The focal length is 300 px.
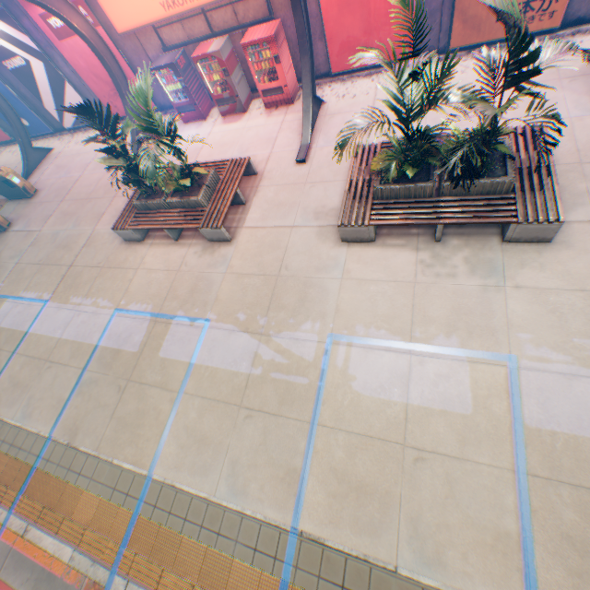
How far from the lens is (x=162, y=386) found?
6496 mm

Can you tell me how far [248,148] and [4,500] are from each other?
1103 cm

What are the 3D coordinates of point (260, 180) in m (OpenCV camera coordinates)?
(-1.05, -3.47, 8.93)

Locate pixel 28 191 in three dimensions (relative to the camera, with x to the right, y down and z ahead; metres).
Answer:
(-11.60, -4.51, 12.82)

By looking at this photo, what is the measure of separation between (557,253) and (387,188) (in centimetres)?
329

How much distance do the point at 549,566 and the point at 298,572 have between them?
3.26 meters

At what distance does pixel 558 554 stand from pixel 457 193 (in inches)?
222

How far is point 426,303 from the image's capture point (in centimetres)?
565

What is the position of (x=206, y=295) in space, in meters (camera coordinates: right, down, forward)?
(-2.23, 0.01, 7.39)

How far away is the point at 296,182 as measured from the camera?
8.41m

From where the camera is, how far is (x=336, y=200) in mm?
7621

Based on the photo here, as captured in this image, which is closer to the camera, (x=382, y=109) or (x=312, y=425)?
(x=312, y=425)

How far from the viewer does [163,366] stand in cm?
675

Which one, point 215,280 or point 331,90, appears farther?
point 331,90

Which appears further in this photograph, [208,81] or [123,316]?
[208,81]

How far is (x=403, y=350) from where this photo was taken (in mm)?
5363

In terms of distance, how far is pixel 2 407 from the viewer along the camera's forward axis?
7.62 meters

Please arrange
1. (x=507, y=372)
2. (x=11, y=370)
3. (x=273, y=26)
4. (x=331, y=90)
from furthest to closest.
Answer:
(x=331, y=90)
(x=273, y=26)
(x=11, y=370)
(x=507, y=372)

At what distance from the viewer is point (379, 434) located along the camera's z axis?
4.85 m

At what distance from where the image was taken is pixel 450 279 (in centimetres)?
573

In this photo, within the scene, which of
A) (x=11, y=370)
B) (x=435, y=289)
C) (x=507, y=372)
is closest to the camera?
(x=507, y=372)

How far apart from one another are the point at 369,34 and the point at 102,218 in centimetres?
1057

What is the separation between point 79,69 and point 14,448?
14.0m
